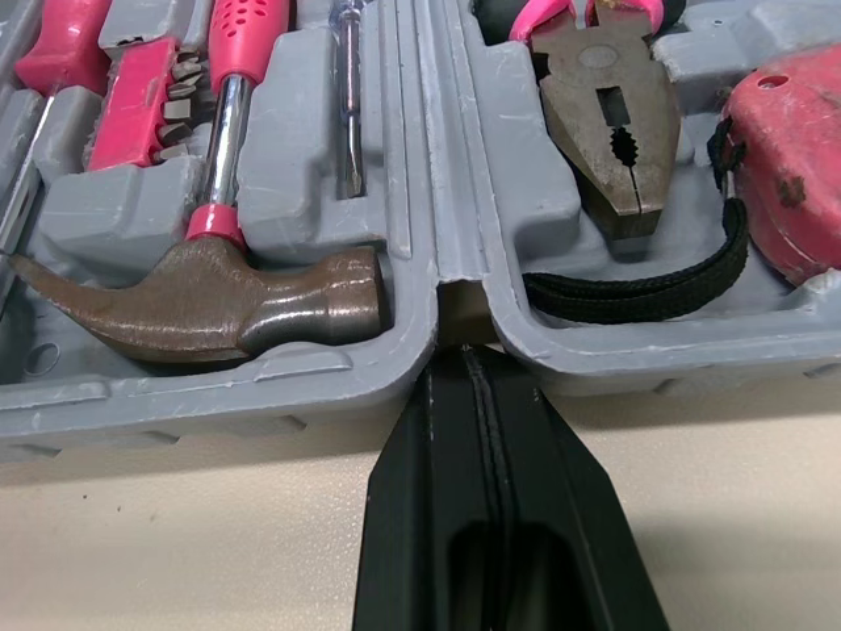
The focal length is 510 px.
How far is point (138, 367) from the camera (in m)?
0.105
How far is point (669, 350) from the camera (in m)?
0.078
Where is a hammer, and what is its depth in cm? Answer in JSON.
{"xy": [210, 309], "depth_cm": 9.2}
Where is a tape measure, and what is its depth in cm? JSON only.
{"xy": [789, 171], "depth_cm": 8.8}
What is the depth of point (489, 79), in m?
0.112
